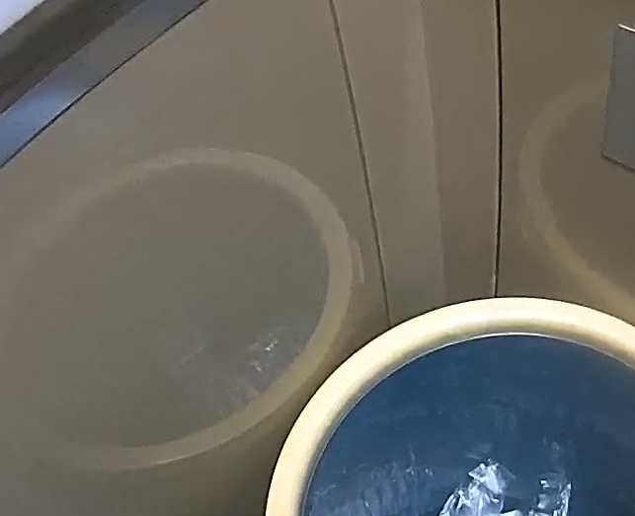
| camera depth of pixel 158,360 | 315 mm. |
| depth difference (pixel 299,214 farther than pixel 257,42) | 75 mm. |
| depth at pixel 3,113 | 209 mm. |
